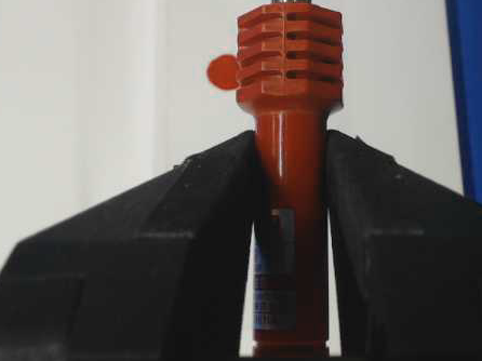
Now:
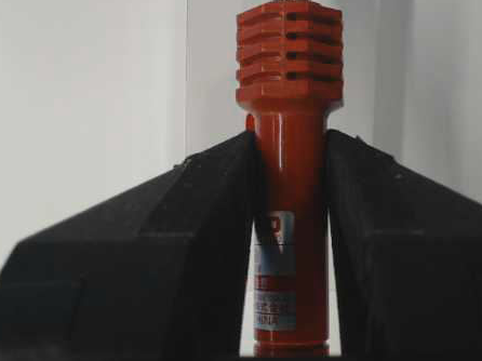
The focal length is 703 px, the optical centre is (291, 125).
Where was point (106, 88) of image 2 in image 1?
hidden
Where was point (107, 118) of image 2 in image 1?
hidden
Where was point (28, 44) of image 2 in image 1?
[84, 174]
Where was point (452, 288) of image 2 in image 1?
on the gripper
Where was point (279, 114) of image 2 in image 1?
moved
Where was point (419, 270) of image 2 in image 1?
on the gripper
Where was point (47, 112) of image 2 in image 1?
hidden
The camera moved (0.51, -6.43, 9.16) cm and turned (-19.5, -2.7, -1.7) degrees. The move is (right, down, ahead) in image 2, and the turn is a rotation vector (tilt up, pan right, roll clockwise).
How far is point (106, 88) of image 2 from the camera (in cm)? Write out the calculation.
Match in image 1: hidden, so can't triangulate
Depth by eye: about 22.6 cm
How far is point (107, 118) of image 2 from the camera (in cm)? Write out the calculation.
Match in image 1: hidden, so can't triangulate
Depth by eye: about 22.7 cm
